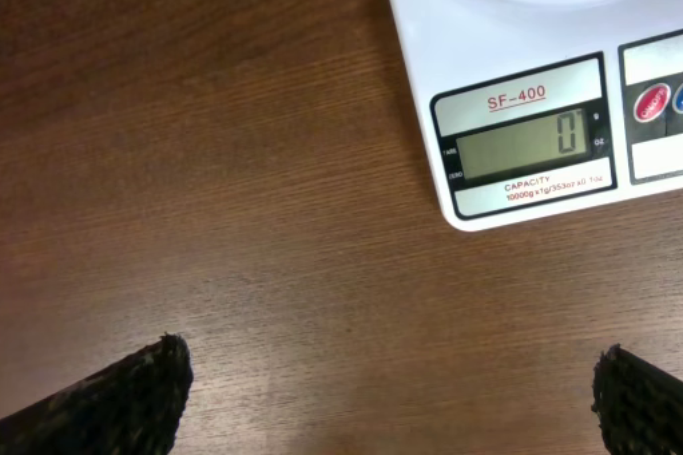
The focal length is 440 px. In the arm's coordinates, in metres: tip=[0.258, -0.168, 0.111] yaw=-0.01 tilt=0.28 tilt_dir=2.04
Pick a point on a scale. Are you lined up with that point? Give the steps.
Scale: pixel (615, 87)
Spot straight below the gripper: (430, 233)
Gap right in the picture ≈ 0.071 m
Gap up in the picture ≈ 0.067 m
Picture right, in the arm's axes = (cos(yaw), sin(yaw)) = (cos(-0.01), sin(-0.01)) = (1.000, -0.010)
Picture up, in the arm's axes = (-sin(yaw), cos(yaw)) = (0.010, 1.000)
Move = gap right × picture right + gap up × picture up = 0.071 × (1.000, -0.010) + 0.067 × (0.010, 1.000) = (0.072, 0.066) m
Target = tip + move = (0.258, -0.168) + (0.072, 0.066) = (0.330, -0.102) m
Distance to move = √(0.072² + 0.066²) = 0.098 m
Lined up (within 0.02 m)? 0.098 ≥ 0.02, so no
